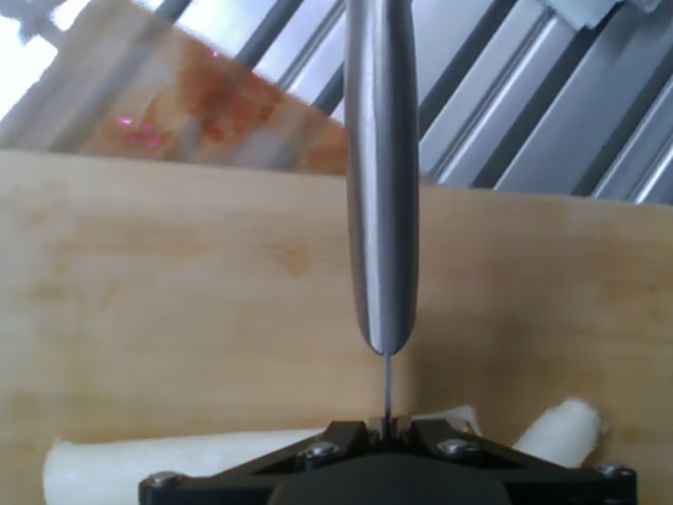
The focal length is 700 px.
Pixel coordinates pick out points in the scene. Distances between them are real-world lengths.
d(point (611, 11), point (317, 202)): 16.5 centimetres
distance camera to point (435, 366): 28.7 centimetres
range to point (273, 90): 31.6 centimetres
estimated 3D distance, point (174, 302) to point (84, 39): 12.6 centimetres
point (317, 202) range from camera: 29.3 centimetres
